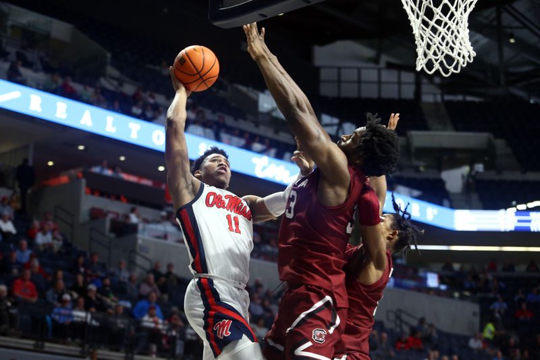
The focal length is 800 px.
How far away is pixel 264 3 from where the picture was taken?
5.03 meters

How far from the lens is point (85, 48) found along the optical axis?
2164 centimetres

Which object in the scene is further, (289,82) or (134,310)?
(134,310)

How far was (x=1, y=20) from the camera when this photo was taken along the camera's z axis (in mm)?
20078

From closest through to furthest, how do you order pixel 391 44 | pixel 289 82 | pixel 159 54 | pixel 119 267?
pixel 289 82 < pixel 119 267 < pixel 159 54 < pixel 391 44

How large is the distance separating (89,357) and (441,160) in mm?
17500

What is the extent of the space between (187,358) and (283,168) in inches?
262

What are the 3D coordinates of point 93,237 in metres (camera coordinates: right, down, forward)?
(-3.89, 1.27, 17.73)

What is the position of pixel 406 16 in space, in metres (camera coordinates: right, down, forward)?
(4.30, -5.16, 25.41)

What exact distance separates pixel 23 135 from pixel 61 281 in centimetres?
676

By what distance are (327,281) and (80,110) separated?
12.1 m

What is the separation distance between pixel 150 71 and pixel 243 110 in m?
3.02

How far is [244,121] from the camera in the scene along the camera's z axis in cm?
2255

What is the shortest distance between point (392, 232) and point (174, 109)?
4.75 feet

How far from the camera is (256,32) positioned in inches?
170

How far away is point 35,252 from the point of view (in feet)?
45.8

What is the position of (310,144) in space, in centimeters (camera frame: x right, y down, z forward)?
(20, -18, 395)

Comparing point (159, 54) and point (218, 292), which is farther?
point (159, 54)

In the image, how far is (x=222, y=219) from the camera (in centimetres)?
464

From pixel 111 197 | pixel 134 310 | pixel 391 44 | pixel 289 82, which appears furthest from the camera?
pixel 391 44

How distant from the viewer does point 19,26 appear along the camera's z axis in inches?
786

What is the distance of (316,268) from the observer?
13.4 feet

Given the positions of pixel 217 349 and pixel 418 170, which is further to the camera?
pixel 418 170
